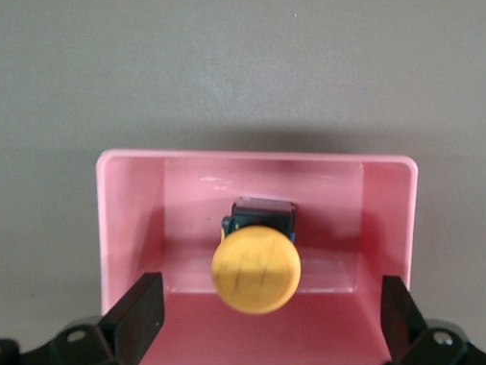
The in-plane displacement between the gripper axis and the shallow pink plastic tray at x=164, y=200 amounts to 7 centimeters to the left and 2 centimeters up.
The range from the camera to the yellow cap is 16 centimeters.
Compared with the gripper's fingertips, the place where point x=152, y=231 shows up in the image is higher.
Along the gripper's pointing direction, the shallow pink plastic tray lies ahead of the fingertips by 7 centimeters.
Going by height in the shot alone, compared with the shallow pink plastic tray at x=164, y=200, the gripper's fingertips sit lower.
